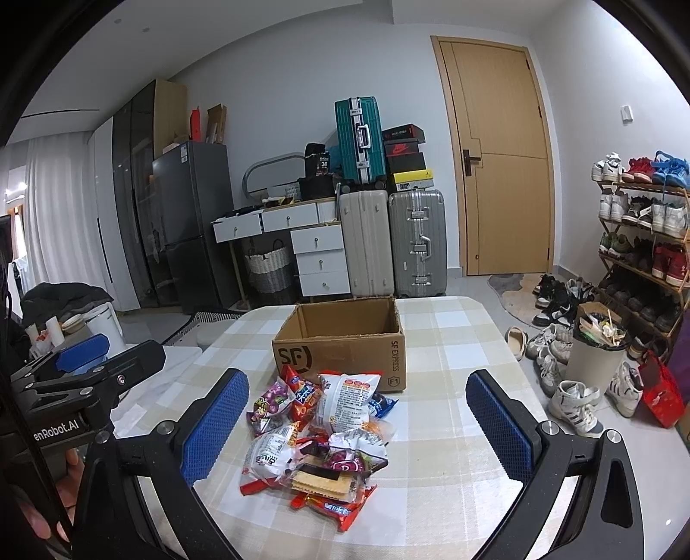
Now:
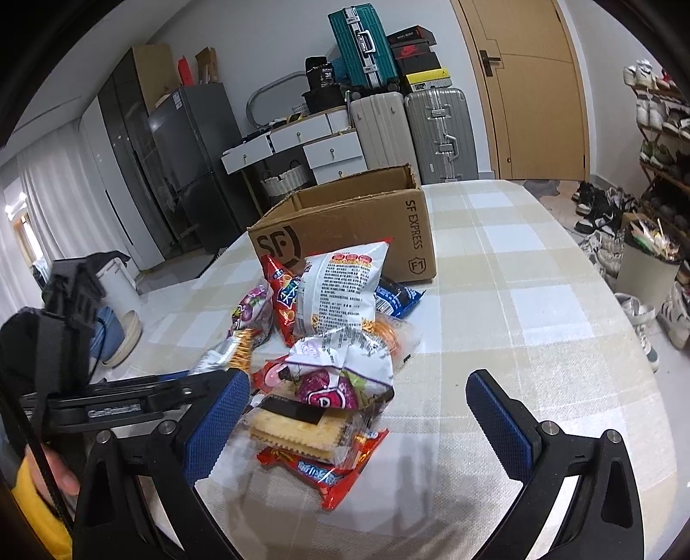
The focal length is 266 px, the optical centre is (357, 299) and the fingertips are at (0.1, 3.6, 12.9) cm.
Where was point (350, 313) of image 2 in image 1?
[355, 417]
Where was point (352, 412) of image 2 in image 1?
[358, 474]
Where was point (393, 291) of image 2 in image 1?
[377, 400]
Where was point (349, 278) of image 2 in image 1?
[356, 396]
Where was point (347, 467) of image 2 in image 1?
[356, 504]
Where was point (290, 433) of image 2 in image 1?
[322, 484]
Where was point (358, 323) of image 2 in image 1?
[359, 423]
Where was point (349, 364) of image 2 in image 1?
[361, 448]
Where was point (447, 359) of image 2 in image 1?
[412, 444]
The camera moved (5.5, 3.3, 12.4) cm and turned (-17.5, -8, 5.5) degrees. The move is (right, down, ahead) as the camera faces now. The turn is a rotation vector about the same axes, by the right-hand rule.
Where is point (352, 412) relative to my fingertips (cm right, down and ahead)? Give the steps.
Match in image 1: (358, 474)
Lens distortion: too large to triangulate
Depth by eye ≈ 16.0 cm
Right of the camera ≈ -0.3 cm
Down from the camera ≈ 7.2 cm
Offset = (right, down, depth) − fingertips = (-0.3, 7.2, 16.0) − (0.1, 3.6, 12.9) = (-0.4, 3.6, 3.1) cm
Between the fingers? no
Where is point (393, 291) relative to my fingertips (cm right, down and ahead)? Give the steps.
Match in image 1: (377, 400)
Lens distortion: too large to triangulate
Depth by eye ≈ 25.7 cm
Right of the camera = (x − centre x) × depth / focal length = (393 − 357) × 25.7 / 266 = 3.5 cm
Down from the camera = (y − centre y) × depth / focal length = (291 − 299) × 25.7 / 266 = -0.8 cm
Offset = (right, down, depth) − fingertips = (3.5, -0.8, 25.7) − (0.1, 3.6, 12.9) = (3.4, -4.4, 12.8) cm
Between the fingers? no
